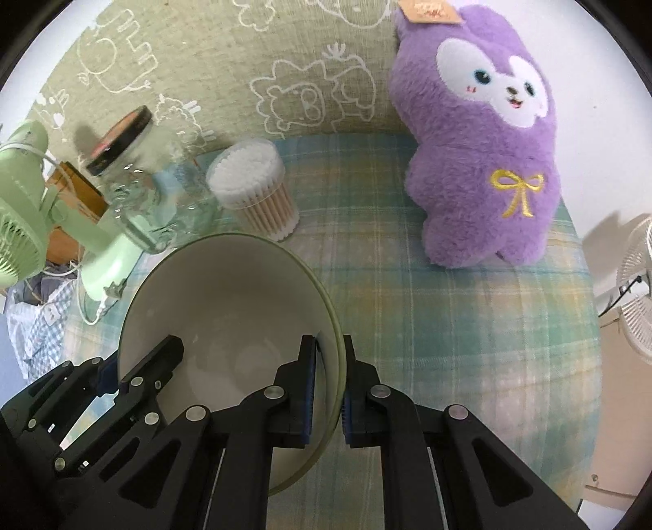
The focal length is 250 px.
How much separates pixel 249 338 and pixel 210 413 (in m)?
0.081

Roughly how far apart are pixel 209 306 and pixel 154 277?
4.0 centimetres

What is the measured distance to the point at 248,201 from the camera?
16.1cm

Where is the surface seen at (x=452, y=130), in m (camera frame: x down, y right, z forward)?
(-0.089, 0.077, 0.117)

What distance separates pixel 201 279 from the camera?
0.449 feet

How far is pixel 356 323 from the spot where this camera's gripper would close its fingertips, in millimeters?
51

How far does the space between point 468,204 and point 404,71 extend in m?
0.099

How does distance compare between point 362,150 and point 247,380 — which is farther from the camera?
point 362,150

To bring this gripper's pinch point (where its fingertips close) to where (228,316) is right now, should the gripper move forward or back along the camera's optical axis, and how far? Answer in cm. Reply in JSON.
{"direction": "forward", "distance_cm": 1.9}

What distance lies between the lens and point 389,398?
0.241 feet

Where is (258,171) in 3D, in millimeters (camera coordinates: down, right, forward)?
(-73, -44, 155)

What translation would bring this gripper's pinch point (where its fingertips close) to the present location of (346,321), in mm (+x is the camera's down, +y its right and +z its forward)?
(-6, 15, 48)

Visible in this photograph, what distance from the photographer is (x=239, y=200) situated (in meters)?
0.160

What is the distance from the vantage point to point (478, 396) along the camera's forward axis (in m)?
0.138

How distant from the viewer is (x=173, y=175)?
16.8cm

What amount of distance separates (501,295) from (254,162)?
0.210 metres

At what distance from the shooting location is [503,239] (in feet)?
0.453

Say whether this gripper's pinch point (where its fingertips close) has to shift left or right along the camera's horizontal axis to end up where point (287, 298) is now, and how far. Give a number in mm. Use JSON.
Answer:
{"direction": "left", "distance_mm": 21}

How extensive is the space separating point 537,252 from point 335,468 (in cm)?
22.3

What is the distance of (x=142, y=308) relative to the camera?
0.117m

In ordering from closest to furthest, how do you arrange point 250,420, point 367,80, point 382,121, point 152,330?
point 250,420 < point 152,330 < point 367,80 < point 382,121

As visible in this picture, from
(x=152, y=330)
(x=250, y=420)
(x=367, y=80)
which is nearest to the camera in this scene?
(x=250, y=420)

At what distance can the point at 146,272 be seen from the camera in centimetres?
23.5

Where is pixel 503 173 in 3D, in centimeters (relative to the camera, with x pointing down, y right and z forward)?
(-6.3, 10.7, 11.3)

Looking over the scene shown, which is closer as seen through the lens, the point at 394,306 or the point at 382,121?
the point at 394,306

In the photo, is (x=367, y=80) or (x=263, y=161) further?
(x=367, y=80)

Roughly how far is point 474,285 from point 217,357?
190 mm
